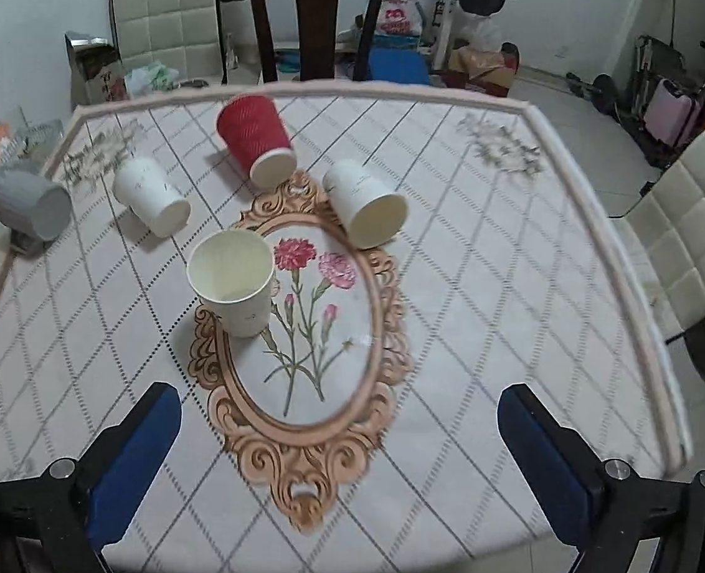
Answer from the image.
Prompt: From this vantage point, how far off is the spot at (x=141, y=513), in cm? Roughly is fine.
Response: Depth: 26cm.

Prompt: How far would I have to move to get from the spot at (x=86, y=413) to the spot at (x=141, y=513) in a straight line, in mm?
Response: Around 114mm, point to point.

